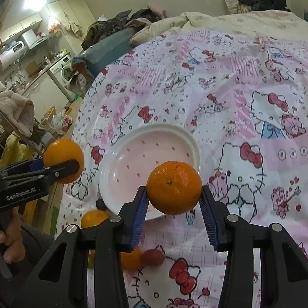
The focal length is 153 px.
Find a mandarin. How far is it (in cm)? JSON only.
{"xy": [174, 187], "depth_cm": 10.1}
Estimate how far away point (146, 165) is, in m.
0.29
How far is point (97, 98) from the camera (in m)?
0.44
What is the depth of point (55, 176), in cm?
12.9
